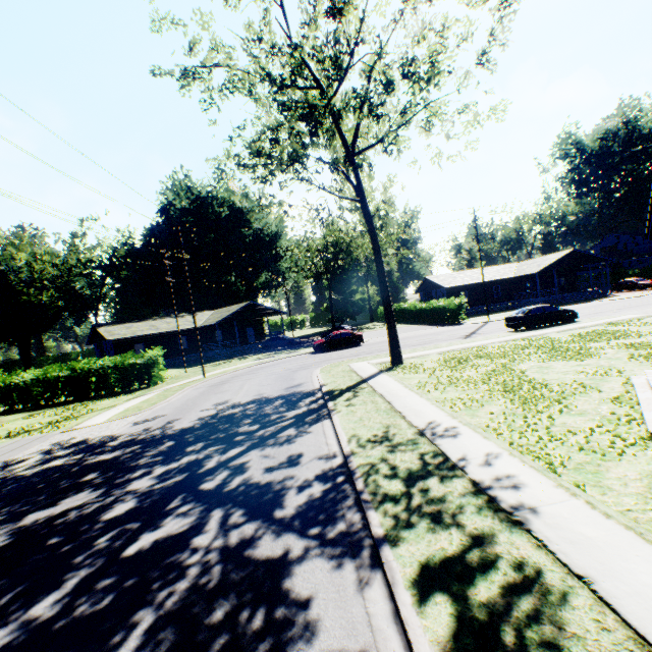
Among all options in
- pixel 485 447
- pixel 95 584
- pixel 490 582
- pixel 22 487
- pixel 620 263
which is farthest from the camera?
pixel 620 263

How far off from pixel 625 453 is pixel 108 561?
9650mm

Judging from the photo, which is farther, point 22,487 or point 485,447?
point 22,487

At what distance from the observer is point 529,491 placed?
5504 mm

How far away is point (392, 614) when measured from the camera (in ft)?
12.6

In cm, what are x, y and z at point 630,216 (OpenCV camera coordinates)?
(7130, -2568, 7644)

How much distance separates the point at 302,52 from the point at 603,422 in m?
16.0

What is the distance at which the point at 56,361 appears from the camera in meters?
75.9

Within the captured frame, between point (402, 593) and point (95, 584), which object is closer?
point (402, 593)

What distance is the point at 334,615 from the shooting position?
12.9ft

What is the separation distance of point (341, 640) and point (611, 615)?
281cm

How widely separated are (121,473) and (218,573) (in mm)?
6107

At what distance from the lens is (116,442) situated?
12.3 meters

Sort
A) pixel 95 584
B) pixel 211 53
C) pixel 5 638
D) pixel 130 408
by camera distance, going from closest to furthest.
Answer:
pixel 5 638 < pixel 95 584 < pixel 211 53 < pixel 130 408

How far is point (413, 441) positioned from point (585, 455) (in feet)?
11.2

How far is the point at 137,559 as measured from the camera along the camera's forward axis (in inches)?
216

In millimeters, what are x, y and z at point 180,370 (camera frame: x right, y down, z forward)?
(-15558, 4749, 34938)

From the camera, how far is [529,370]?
13266 mm

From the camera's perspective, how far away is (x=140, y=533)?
625 cm

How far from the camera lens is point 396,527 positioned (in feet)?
16.9

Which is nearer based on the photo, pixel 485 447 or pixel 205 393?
pixel 485 447

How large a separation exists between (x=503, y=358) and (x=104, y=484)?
16606 millimetres

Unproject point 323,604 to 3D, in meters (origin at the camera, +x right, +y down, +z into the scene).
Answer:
(-0.03, 3.52, 4.11)
